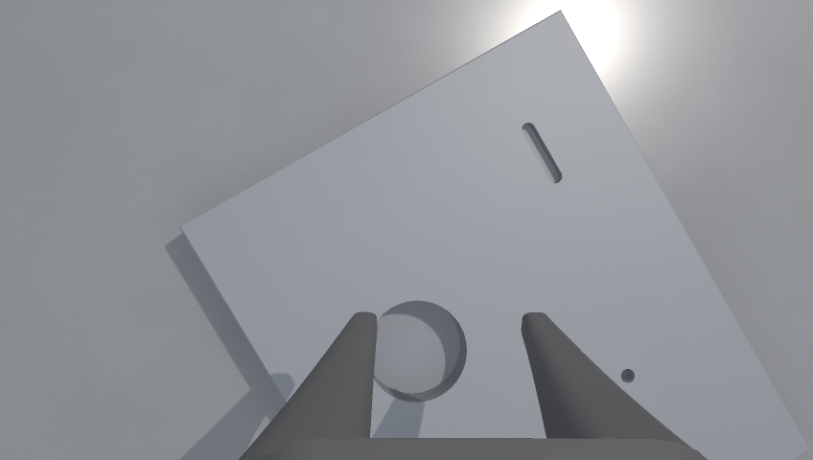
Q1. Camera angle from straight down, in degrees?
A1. 6 degrees

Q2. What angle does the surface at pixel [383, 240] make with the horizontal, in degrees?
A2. 0 degrees

